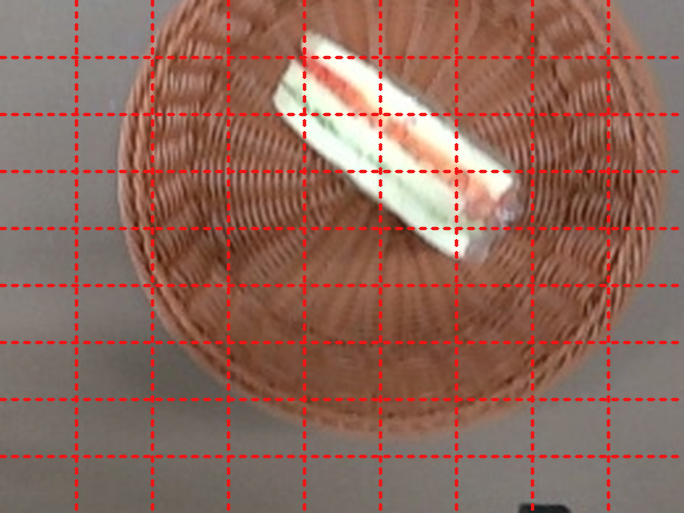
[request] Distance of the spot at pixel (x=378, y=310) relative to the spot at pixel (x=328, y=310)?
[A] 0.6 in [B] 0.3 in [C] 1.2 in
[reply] [C]
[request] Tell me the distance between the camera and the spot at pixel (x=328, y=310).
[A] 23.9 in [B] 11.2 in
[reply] [A]
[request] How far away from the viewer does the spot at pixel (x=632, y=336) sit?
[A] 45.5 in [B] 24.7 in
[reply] [B]
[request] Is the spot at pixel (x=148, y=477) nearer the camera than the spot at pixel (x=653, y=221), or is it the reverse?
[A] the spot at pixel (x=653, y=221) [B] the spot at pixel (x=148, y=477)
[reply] [A]
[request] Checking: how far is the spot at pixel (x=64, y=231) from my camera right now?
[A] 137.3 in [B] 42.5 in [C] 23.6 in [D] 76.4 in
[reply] [C]
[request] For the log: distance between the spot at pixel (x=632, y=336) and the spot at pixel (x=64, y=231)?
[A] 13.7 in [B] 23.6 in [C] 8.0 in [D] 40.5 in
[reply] [A]
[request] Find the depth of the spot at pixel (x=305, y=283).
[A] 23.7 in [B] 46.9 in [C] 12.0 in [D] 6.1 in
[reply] [A]
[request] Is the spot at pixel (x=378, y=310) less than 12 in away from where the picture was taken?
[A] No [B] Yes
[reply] [A]
